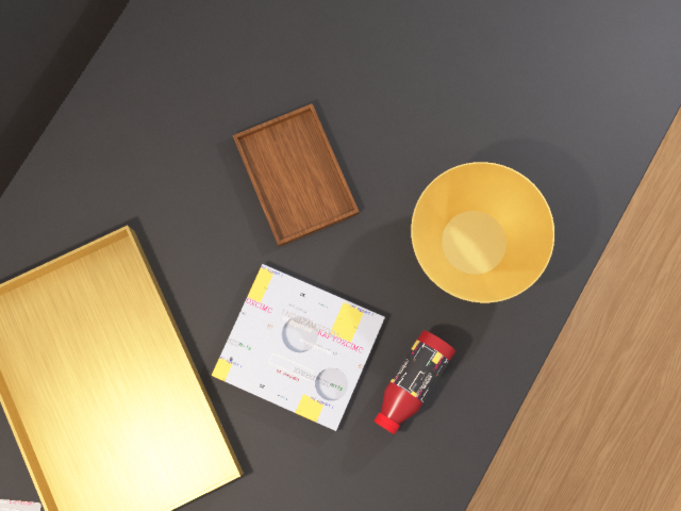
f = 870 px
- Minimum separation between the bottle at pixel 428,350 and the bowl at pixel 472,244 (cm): 5.6
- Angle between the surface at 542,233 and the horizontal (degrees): 63
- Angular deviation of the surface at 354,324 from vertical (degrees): 90
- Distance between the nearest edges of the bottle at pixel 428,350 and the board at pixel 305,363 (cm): 3.6
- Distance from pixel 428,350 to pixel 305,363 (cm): 15.5
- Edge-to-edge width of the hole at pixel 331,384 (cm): 4.1
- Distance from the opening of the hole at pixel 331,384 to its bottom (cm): 1.2
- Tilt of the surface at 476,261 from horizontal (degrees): 0
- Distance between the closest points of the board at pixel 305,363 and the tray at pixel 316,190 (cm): 3.0
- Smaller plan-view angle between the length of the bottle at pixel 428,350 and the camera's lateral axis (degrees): 57
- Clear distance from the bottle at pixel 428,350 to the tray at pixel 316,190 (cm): 17.4
